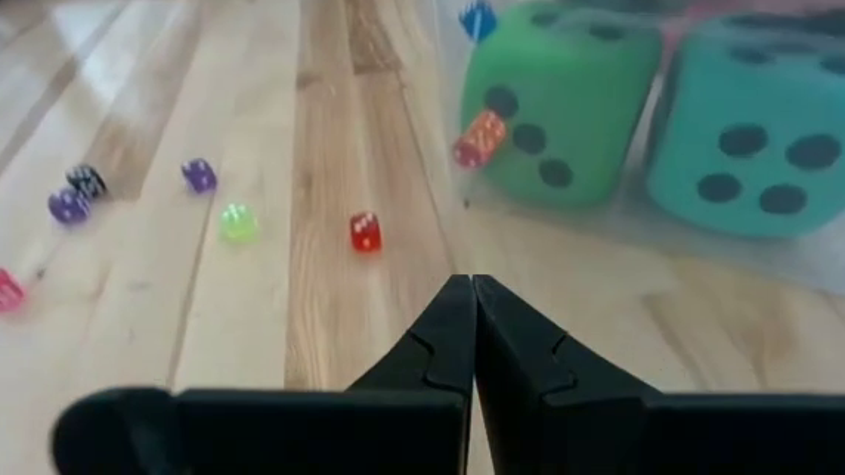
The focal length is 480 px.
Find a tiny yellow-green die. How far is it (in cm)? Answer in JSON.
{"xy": [240, 224], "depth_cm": 24.6}
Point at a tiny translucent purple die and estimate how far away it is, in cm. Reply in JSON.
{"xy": [68, 207], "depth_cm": 25.6}
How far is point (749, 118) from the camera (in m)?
0.185
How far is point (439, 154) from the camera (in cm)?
29.2
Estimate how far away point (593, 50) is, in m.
0.187
